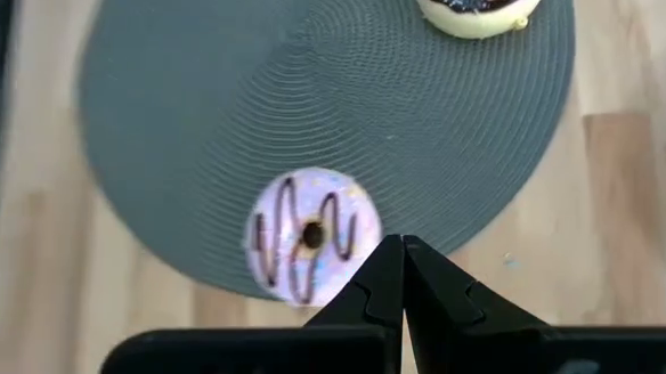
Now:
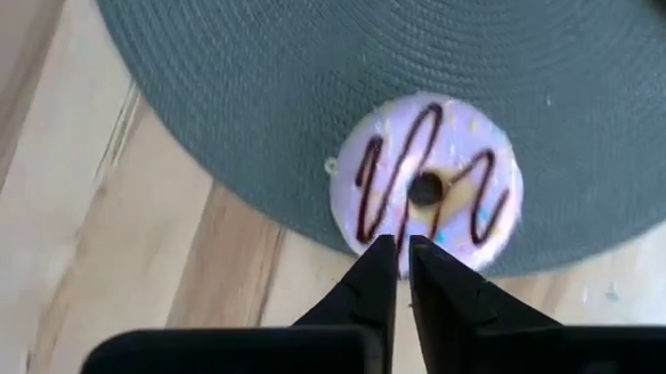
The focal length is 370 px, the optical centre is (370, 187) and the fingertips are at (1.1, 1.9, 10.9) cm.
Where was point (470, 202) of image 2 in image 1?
[331, 233]
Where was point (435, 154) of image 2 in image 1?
[300, 210]
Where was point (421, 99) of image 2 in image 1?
[280, 178]
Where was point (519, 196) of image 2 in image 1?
[368, 214]
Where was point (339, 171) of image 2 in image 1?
[247, 245]
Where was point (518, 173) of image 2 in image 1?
[364, 198]
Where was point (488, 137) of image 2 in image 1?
[329, 184]
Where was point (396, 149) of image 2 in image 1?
[272, 217]
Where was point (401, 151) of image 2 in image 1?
[275, 216]
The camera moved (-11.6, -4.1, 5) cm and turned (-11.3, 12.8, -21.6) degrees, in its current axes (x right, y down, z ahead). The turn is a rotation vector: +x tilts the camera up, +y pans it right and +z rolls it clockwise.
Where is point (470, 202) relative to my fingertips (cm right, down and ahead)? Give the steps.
In image 1: (331, 233)
Lens distortion: small
With the camera's turn undone = (331, 233) rotated by (11.3, -12.8, 21.6) degrees = (244, 127)
Disparity in x = 244 - 470 = -226 px
Pixels from centre = 244 - 370 = -126 px
Depth = (focal length * move right - pixels from centre * move ahead) / disparity = (370 * (-11.6) - (-126) * 5) / (-226) = (-4292 - (-630)) / (-226) = -3662 / (-226) = 16.2 cm
Right of the camera = (x - centre x) * depth / focal length = (470 - 370) * 16.2 / 370 = 4.4 cm
Down from the camera = (y - centre y) * depth / focal length = (202 - 187) * 16.2 / 370 = 0.7 cm
Offset = (right, down, depth) - fingertips = (4.4, 0.7, 16.2) - (1.1, 1.9, 10.9) = (3.3, -1.2, 5.3) cm
Between the fingers? no
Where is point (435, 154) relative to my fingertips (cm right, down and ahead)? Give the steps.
In image 1: (300, 210)
Lens distortion: small
With the camera's turn undone = (300, 210) rotated by (11.3, -12.8, 21.6) degrees = (219, 91)
Disparity in x = 219 - 435 = -216 px
Pixels from centre = 219 - 370 = -151 px
Depth = (focal length * move right - pixels from centre * move ahead) / disparity = (370 * (-11.6) - (-151) * 5) / (-216) = (-4292 - (-755)) / (-216) = -3537 / (-216) = 16.4 cm
Right of the camera = (x - centre x) * depth / focal length = (435 - 370) * 16.4 / 370 = 2.9 cm
Down from the camera = (y - centre y) * depth / focal length = (154 - 187) * 16.4 / 370 = -1.5 cm
Offset = (right, down, depth) - fingertips = (2.9, -1.5, 16.4) - (1.1, 1.9, 10.9) = (1.8, -3.4, 5.5) cm
Between the fingers? no
